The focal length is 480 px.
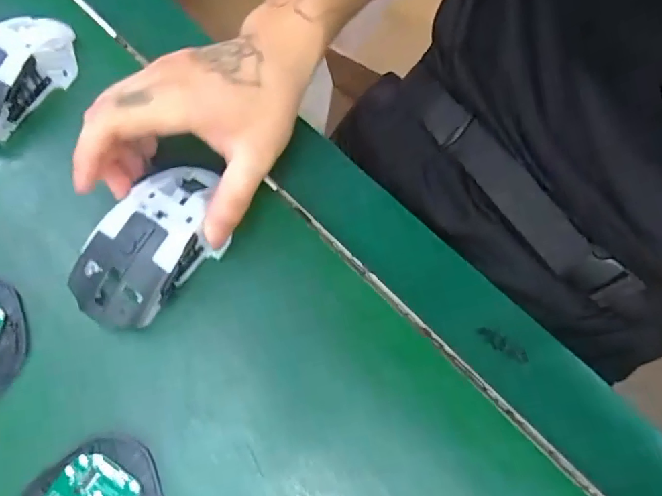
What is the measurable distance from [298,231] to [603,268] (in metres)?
0.186

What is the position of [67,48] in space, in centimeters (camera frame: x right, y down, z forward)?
(-19.1, -14.5, 33.2)

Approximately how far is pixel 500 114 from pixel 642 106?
0.263ft

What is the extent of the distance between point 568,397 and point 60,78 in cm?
39.0

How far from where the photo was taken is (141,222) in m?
0.263

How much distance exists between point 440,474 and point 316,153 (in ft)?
0.693

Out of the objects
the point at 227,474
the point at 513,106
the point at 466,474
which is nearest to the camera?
the point at 227,474

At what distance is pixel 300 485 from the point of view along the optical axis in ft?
0.836

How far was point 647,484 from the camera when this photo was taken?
0.278 metres

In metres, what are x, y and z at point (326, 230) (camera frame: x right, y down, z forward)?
(-0.005, -0.011, 0.315)

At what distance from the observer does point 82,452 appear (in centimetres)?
24.0

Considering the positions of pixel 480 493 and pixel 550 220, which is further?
pixel 550 220

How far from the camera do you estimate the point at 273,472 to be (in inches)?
10.04

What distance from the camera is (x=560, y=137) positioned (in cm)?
28.2

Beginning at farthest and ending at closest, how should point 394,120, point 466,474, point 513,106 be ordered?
point 394,120 > point 513,106 > point 466,474

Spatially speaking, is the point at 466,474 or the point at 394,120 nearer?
the point at 466,474

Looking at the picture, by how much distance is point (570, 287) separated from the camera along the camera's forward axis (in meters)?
0.325

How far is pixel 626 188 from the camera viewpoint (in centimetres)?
27.1

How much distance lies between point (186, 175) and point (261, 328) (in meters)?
0.110

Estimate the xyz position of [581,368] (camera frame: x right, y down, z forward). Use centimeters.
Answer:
(13.9, 6.9, 29.3)

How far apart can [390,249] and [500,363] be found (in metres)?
0.092

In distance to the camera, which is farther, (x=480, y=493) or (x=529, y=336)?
(x=529, y=336)

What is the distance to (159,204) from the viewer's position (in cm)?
27.4
